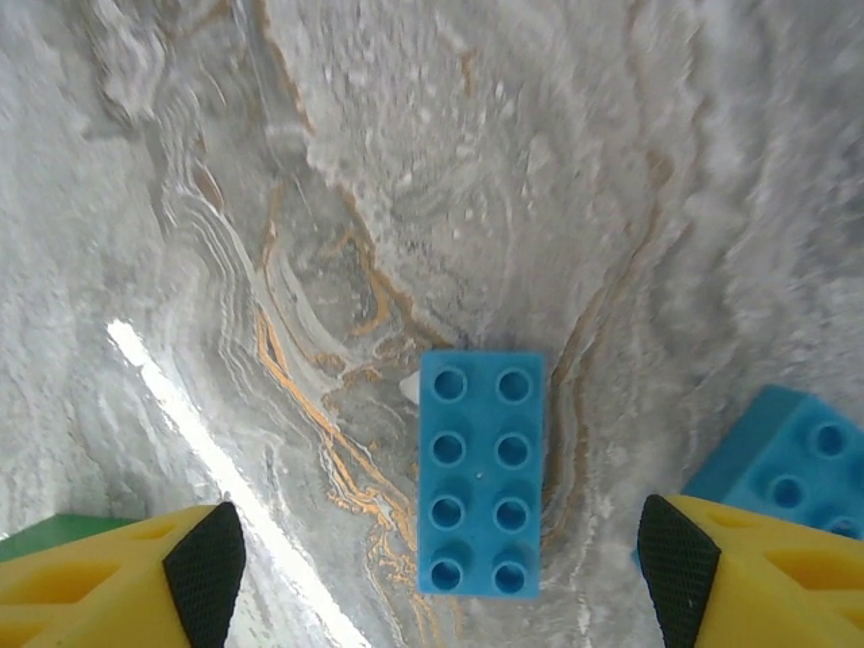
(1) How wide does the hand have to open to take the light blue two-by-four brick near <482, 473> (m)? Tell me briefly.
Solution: For the light blue two-by-four brick near <482, 473>, the width is 0.032 m.
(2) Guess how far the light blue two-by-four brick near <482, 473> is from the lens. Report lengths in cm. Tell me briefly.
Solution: The range from the camera to the light blue two-by-four brick near <482, 473> is 13.5 cm.
